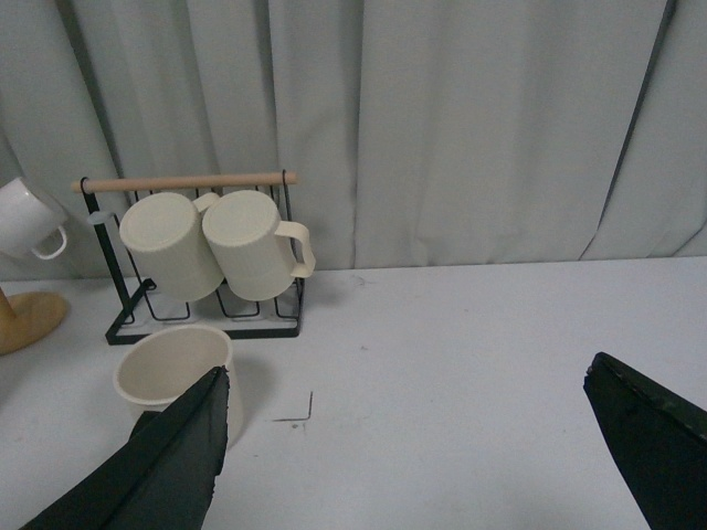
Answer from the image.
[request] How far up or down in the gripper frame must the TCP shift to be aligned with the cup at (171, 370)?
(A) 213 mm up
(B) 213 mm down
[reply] B
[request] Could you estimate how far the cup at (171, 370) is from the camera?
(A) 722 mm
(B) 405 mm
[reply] B
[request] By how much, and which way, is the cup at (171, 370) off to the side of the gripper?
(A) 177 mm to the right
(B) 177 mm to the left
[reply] B
